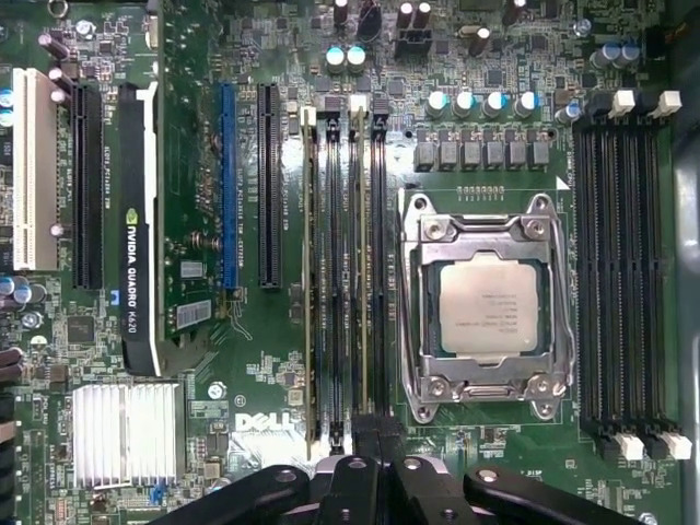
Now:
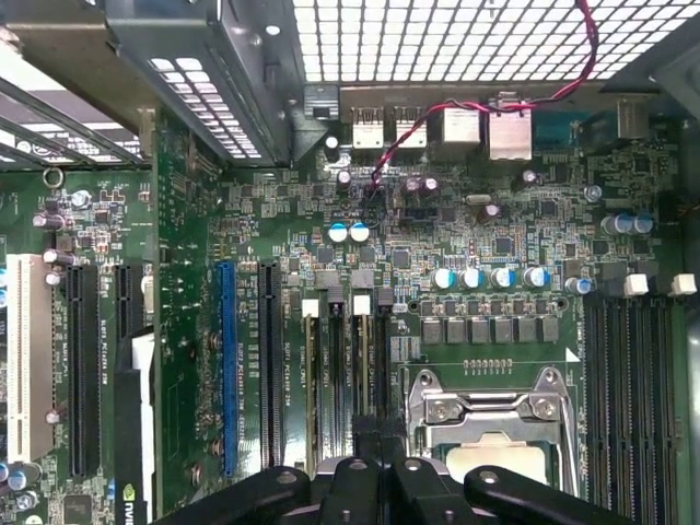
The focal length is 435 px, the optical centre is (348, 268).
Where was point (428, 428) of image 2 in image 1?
[423, 245]
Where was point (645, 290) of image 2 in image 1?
[632, 104]
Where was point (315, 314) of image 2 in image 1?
[313, 124]
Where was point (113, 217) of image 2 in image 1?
[117, 47]
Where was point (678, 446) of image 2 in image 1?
[664, 271]
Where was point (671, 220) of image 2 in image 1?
[657, 55]
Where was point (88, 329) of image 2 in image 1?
[91, 151]
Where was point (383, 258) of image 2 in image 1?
[379, 88]
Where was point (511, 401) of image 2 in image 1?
[503, 223]
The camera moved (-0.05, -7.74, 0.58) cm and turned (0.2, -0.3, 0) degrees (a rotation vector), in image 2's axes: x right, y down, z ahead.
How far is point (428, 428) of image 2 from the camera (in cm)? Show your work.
Same point in image 1: (423, 245)
Lens distortion: small
Corrected for the turn = (423, 245) rotated by (-0.2, 0.3, 0) degrees = (425, 247)
Disparity in y = 247 − 428 = -181 px
Pixels from centre = 247 − 268 = -21 px
Depth = (focal length × move down − pixels from centre × move ahead) ÷ disparity = (435 × (-7.74) − (-21) × 0.58) ÷ (-181) = (-3366.9 − (-12.18)) ÷ (-181) = -3354.72 ÷ (-181) = 18.5 cm
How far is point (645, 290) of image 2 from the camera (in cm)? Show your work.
Same point in image 1: (632, 104)
Lens distortion: small
Corrected for the turn = (632, 104) rotated by (-0.2, 0.3, 0) degrees = (635, 105)
Disparity in y = 105 − 290 = -185 px
Pixels from centre = 105 − 268 = -163 px
Depth = (focal length × move down − pixels from centre × move ahead) ÷ disparity = (435 × (-7.74) − (-163) × 0.58) ÷ (-185) = (-3366.9 − (-94.54)) ÷ (-185) = -3272.36 ÷ (-185) = 17.7 cm
